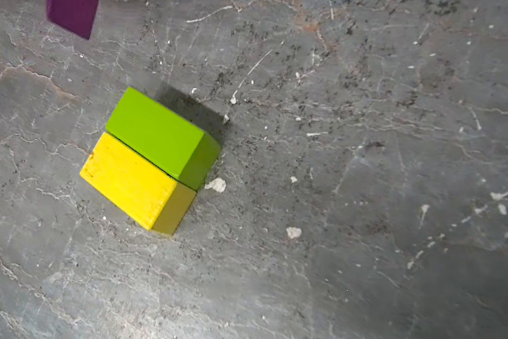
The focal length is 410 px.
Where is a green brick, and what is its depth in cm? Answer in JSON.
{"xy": [168, 139], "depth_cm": 22.9}
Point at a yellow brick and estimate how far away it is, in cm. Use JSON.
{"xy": [152, 198], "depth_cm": 22.5}
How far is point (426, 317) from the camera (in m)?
0.19
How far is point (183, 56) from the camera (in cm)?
27.4
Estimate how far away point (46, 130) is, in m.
0.30
